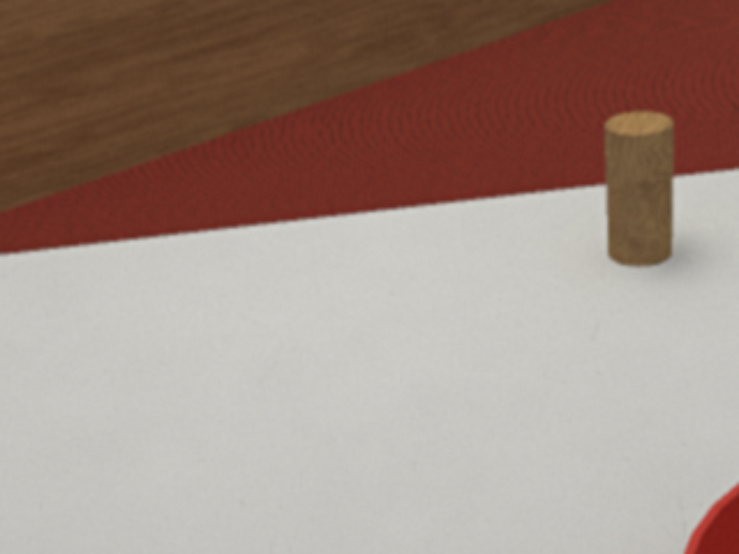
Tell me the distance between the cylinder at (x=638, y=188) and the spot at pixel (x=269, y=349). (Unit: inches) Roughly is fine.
~8 inches.
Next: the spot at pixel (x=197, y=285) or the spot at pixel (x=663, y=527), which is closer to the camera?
The spot at pixel (x=663, y=527).
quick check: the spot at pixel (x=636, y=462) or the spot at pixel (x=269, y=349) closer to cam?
The spot at pixel (x=636, y=462).
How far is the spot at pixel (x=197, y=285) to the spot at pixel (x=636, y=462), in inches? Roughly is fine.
~12 inches.
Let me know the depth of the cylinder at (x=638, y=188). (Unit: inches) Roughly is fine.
~26 inches.
